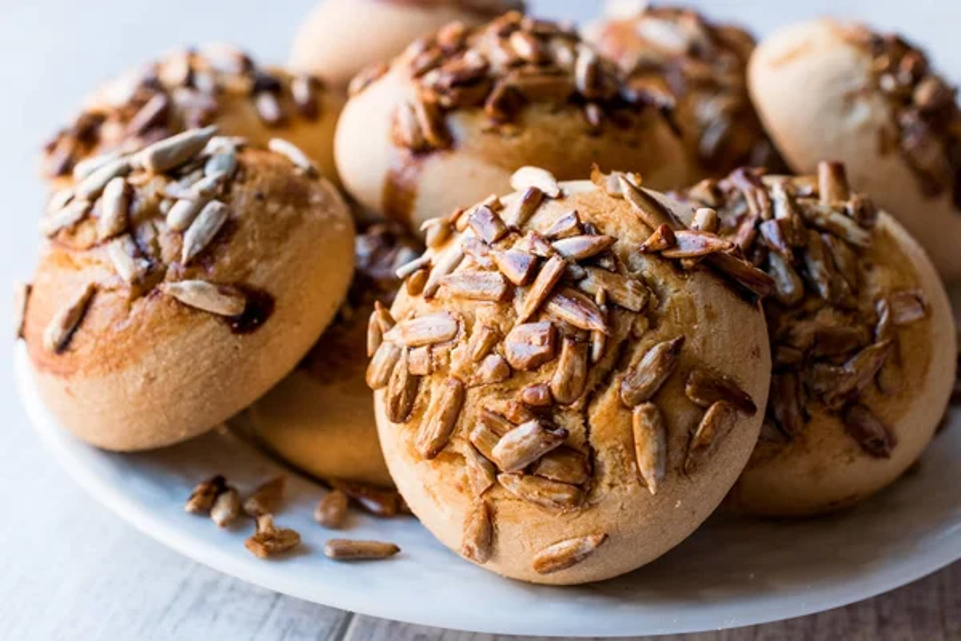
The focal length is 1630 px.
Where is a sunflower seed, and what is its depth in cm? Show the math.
Position in the image: (651, 444)
Endpoints: (646, 403), (655, 492)
Apparent span = sqrt((655 - 646)^2 + (492 - 403)^2) = 89 px
True span: about 1.2 cm
Distance from the camera = focal length * true span / apparent span = 1630 * 1.2 / 89 = 22.0 cm
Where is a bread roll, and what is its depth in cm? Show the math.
Position in the image: (570, 380)
Endpoints: (468, 556), (673, 204)
Apparent span = sqrt((673 - 468)^2 + (556 - 204)^2) = 407 px
True span: about 5.6 cm
Distance from the camera = focal length * true span / apparent span = 1630 * 5.6 / 407 = 22.4 cm
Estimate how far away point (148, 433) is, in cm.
25.3
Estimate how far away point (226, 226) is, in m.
0.252
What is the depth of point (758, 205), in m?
0.251
